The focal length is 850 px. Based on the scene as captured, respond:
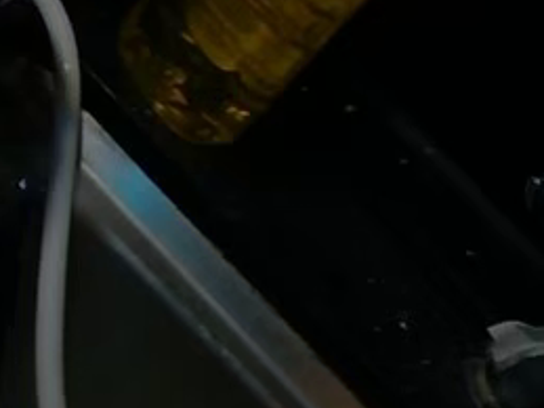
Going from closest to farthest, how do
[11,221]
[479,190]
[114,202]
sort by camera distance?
[11,221], [114,202], [479,190]

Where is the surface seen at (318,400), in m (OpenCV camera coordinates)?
(0.018, 0.078, 0.359)

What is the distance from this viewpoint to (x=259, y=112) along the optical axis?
0.38m

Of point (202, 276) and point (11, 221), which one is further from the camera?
point (202, 276)

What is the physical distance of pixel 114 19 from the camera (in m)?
0.40

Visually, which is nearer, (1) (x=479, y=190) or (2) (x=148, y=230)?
(2) (x=148, y=230)

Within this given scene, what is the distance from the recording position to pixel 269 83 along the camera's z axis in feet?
1.22

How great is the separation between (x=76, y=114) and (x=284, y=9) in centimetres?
10.0

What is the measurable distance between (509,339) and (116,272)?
0.15 m

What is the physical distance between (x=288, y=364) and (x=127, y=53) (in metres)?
0.16

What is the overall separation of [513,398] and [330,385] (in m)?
0.08

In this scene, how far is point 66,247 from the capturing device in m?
0.35

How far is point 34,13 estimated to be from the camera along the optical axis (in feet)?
1.19

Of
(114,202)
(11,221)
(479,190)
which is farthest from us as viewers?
(479,190)

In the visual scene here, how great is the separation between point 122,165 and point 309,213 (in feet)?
0.31

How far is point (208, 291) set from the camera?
1.170 feet

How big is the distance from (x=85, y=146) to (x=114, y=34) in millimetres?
65

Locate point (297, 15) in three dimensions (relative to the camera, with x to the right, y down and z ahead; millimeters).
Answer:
(11, -82, 360)

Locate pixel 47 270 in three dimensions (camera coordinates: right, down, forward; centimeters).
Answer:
(-9.1, 2.6, 34.3)

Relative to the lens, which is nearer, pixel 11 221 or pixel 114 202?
pixel 11 221

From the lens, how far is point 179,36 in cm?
38.2

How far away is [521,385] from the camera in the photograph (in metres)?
0.36

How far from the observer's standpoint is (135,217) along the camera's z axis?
1.167 feet
